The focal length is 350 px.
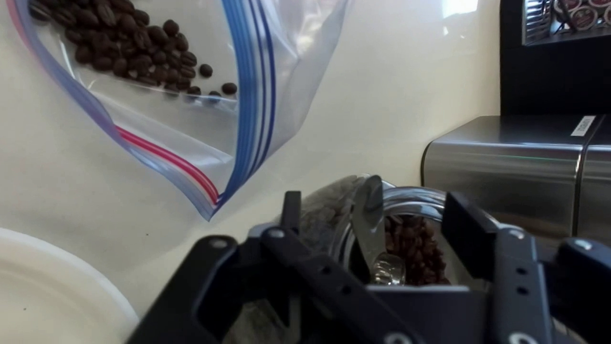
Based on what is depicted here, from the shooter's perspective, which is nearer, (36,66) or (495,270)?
(495,270)

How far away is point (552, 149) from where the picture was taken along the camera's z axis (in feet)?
1.27

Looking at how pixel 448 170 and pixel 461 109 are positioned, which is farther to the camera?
pixel 461 109

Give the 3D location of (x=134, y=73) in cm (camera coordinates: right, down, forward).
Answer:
(-9.8, -5.7, 19.9)

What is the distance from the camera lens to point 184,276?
0.319 ft

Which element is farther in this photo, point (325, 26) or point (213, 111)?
point (213, 111)

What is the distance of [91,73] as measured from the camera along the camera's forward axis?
18.3cm

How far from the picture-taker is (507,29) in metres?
0.64

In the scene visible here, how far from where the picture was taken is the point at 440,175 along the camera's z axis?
45.9 cm

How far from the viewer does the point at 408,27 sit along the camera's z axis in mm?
415

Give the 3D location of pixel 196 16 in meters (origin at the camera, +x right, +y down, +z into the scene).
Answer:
(-0.070, -0.099, 0.221)

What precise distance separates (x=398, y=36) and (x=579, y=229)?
282mm

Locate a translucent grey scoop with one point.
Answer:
(368, 215)

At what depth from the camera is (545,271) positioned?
0.370ft

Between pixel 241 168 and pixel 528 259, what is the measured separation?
0.388ft

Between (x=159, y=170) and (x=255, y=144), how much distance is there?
54 mm

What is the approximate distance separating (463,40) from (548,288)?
0.51 metres

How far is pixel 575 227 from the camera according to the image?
0.37 m
